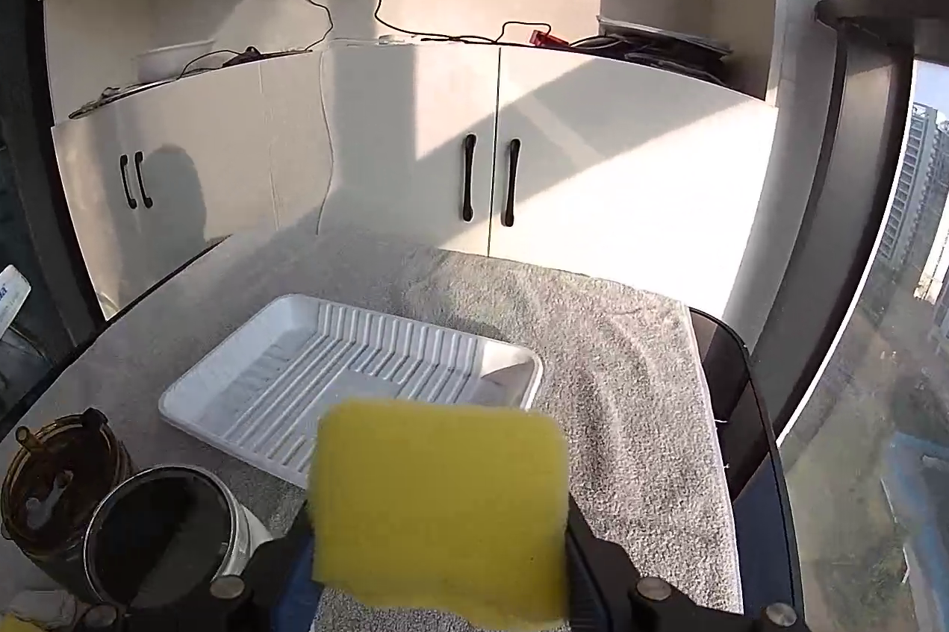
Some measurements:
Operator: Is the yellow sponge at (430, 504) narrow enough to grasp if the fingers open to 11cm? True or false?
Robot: True.
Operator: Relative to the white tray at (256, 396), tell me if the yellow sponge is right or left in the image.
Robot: right
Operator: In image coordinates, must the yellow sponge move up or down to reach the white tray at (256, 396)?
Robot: up
